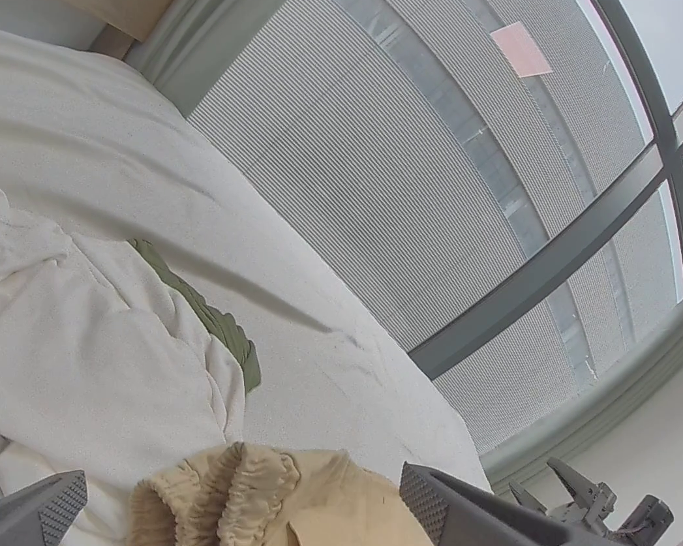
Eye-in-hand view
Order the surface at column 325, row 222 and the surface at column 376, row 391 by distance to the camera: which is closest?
The surface at column 376, row 391
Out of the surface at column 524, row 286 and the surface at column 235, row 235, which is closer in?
The surface at column 235, row 235
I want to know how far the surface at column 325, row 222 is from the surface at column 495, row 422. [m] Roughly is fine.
1.3 metres
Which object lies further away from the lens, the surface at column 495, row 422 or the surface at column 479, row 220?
The surface at column 495, row 422
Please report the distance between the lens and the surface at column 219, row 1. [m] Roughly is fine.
0.8 metres
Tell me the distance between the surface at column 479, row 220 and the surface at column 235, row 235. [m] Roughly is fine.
1.1 metres
